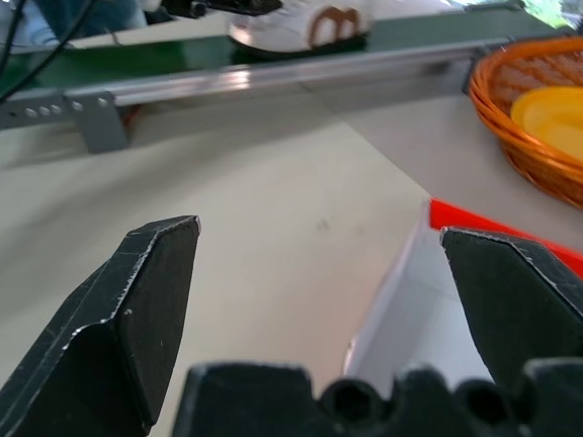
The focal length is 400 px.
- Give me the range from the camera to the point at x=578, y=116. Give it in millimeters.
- approx. 418 millimeters
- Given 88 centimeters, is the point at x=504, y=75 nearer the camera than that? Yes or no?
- yes
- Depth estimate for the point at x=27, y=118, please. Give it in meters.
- approx. 0.349 meters
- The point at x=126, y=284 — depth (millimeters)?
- approx. 64 millimeters
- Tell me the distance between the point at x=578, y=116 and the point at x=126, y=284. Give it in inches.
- approx. 19.6 inches
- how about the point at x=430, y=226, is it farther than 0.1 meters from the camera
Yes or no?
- yes
